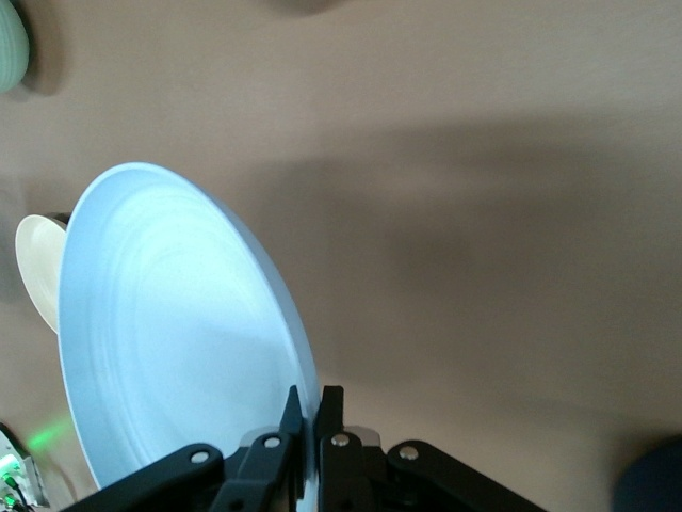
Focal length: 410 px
<question>how far apart the beige plate @ (41, 268) and the spot at (44, 409)
Tell me briefly.</question>
<answer>I get 363 millimetres.</answer>
<question>i need the depth for the beige plate @ (41, 268)
Tell me briefly.</question>
<answer>Estimated at 605 millimetres.</answer>
<question>Compared with the spot at (536, 266), is the blue plate @ (176, 341) closer to the camera?</question>
<answer>Yes</answer>
<question>What distance is the spot at (554, 267) from the camera at? Tell me briefly.</question>
<answer>The camera is 284 millimetres from the spot at (554, 267).</answer>
<question>Quick one: depth of the spot at (553, 431)? Tell me briefly.</question>
<answer>It's roughly 316 millimetres from the lens.</answer>
<question>Estimate how far from the lens the spot at (410, 150) is. Tell me briefly.</question>
<answer>About 308 millimetres from the camera.</answer>
